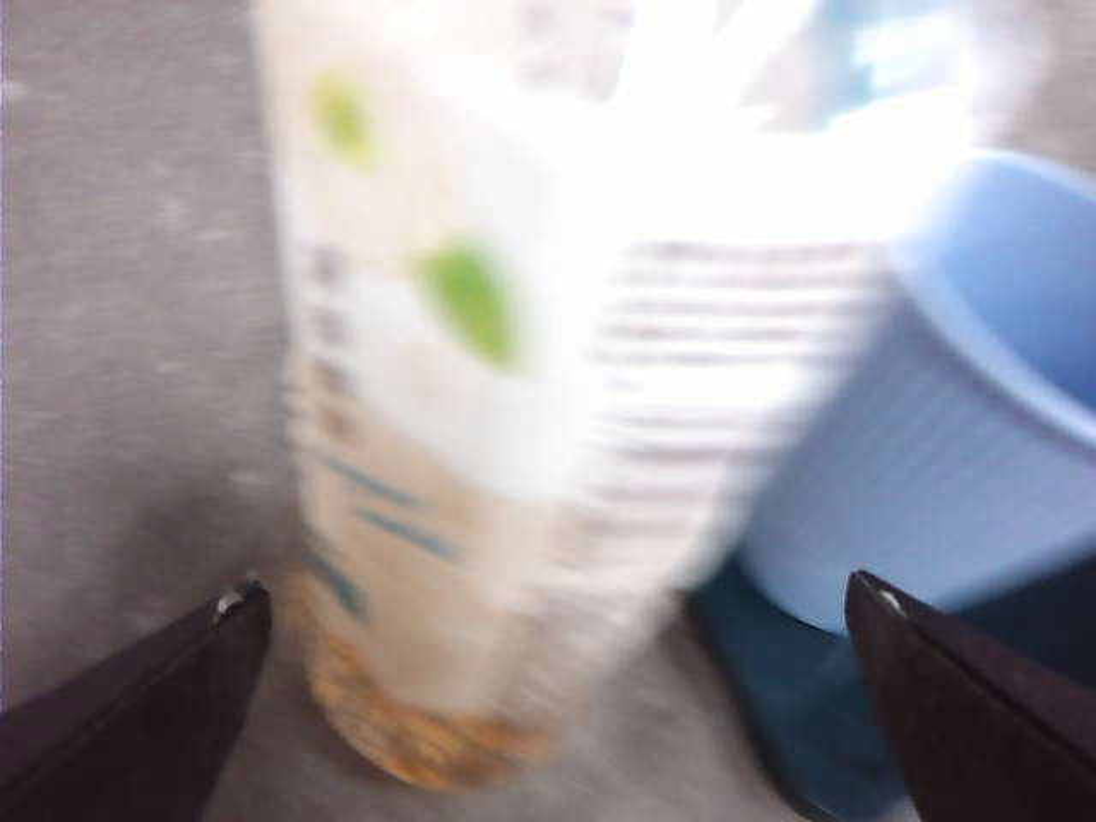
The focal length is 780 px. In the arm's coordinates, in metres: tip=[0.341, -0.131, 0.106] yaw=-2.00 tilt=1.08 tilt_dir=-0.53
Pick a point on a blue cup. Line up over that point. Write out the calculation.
Blue cup: at (942, 478)
Going straight down, the gripper lands at: (505, 759)
Offset right in the picture ≈ 0.074 m
Offset up in the picture ≈ 0.032 m
Picture right, in the arm's axes = (cos(yaw), sin(yaw)) = (cos(-2.00), sin(-2.00)) = (-0.416, -0.909)
Picture up, in the arm's axes = (-sin(yaw), cos(yaw)) = (0.909, -0.416)
Move = offset right × picture right + offset up × picture up = 0.074 × (-0.416, -0.909) + 0.032 × (0.909, -0.416) = (-0.002, -0.081) m
Goal = tip + move = (0.341, -0.131) + (-0.002, -0.081) = (0.339, -0.212) m
Distance to move = √((-0.002)² + (-0.081)²) = 0.081 m
Lined up before moving (within 0.02 m)? 0.081 ≥ 0.02, so no
